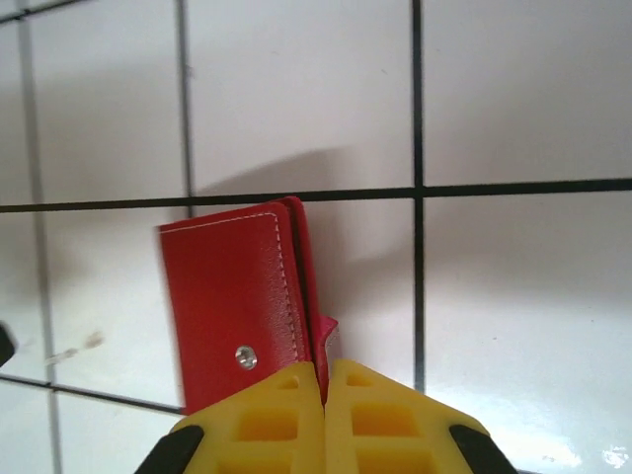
Tell me the distance from the camera to the spot at (259, 52). Answer: 15.7 cm
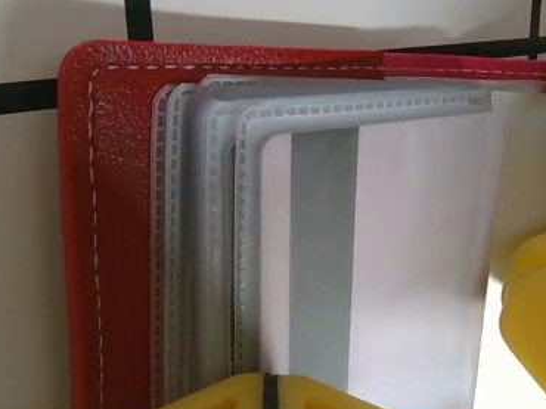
Tell me the distance from the camera to the spot at (176, 358). Answer: 8.7 cm
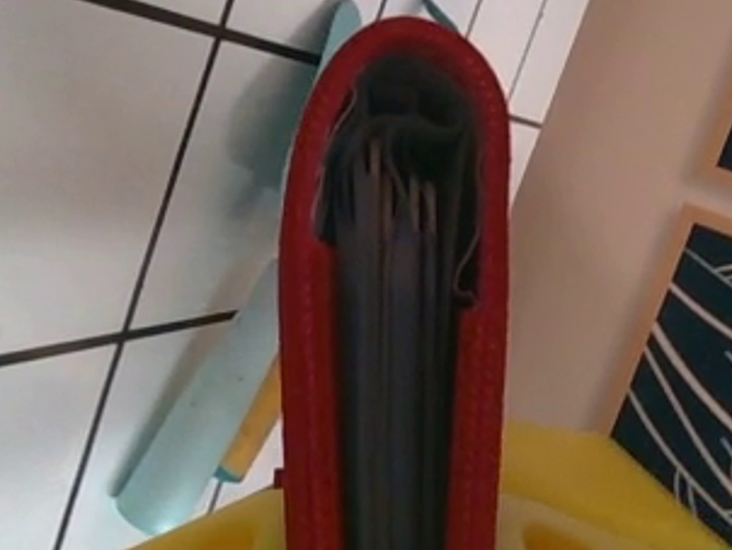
Tell me the distance from the camera to the spot at (335, 202). Answer: 6.7 cm
